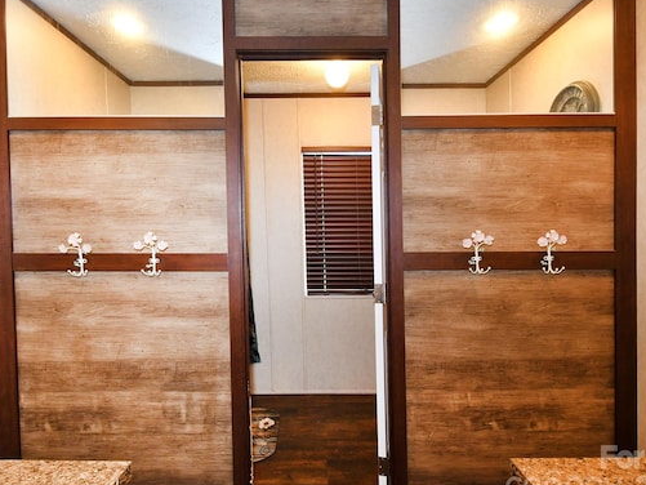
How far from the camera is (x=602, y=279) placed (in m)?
1.93

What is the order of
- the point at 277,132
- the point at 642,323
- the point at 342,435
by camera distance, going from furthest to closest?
the point at 277,132 > the point at 342,435 > the point at 642,323

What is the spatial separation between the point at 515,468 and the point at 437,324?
775 millimetres

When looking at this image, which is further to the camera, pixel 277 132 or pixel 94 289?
pixel 277 132

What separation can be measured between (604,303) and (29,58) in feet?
9.70

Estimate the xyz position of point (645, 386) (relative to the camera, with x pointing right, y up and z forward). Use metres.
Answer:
(1.51, -0.67, 1.88)

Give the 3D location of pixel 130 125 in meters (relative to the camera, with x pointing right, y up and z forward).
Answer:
(-0.90, 0.54, 1.87)

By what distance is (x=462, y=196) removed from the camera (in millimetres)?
1921

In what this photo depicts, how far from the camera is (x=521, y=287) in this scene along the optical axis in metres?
1.93

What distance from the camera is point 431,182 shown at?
192 cm

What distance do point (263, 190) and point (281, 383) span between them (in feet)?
5.87

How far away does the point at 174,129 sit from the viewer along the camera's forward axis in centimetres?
188

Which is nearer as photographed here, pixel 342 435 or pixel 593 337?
pixel 593 337

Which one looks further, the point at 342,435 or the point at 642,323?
the point at 342,435

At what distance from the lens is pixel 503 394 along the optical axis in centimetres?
193

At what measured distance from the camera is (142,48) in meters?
1.91

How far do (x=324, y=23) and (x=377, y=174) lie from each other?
737mm

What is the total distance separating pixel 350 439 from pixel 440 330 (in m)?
1.44

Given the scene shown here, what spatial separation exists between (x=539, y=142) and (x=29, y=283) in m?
2.51

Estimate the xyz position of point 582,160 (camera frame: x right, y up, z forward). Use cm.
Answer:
(123, 39, 192)

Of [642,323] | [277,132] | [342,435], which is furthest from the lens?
[277,132]

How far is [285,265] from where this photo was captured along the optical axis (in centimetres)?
369

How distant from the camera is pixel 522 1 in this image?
6.29 feet
